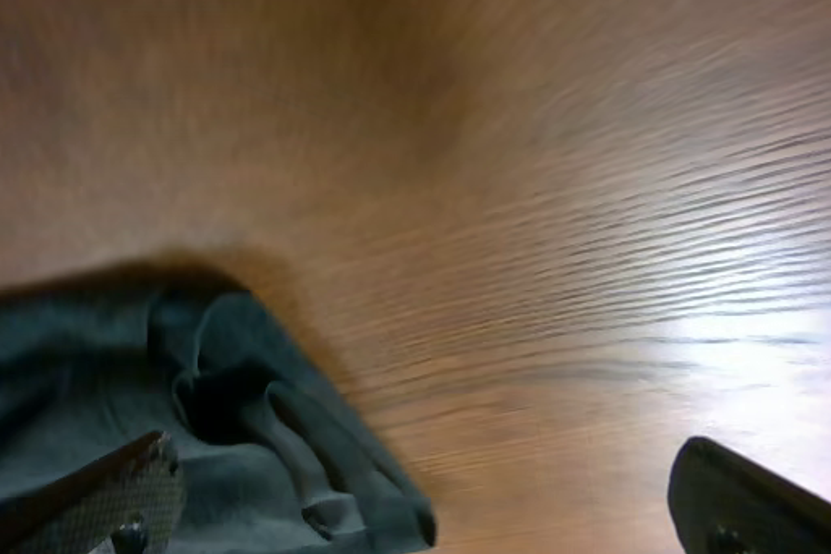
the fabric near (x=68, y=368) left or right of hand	left
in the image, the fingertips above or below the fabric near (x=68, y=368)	below
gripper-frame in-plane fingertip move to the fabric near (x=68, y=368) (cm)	left by 12, down by 3
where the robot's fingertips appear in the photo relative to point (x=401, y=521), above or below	above
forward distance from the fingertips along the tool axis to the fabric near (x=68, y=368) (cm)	7
